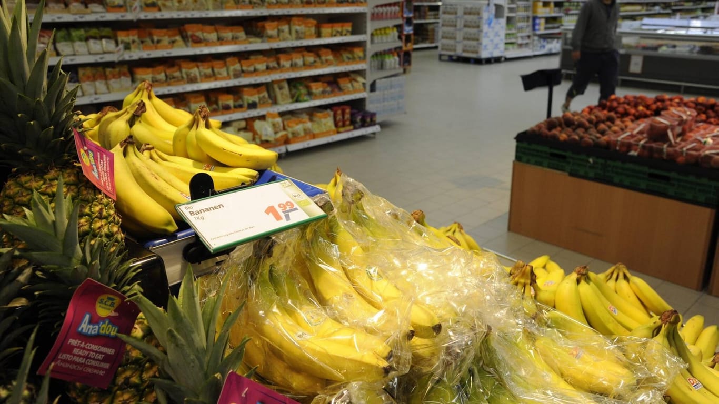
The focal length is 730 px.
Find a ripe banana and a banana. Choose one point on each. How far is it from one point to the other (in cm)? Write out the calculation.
Ripe banana: at (377, 282), depth ≈ 93.2 cm
Banana: at (306, 343), depth ≈ 82.3 cm
Difference in the image plane ≈ 10.0 cm
Depth difference = 93.2 - 82.3 = 10.9 cm
Distance = √(difference in the image plane² + depth difference²) = √(10.0² + 10.9²) = 14.8 cm
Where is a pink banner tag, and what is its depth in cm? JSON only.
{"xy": [92, 335], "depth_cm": 74.8}
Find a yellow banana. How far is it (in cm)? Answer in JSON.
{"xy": [319, 315], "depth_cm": 87.5}
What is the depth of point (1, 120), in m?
0.857
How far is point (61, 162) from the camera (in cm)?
92.0
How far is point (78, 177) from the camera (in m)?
0.919
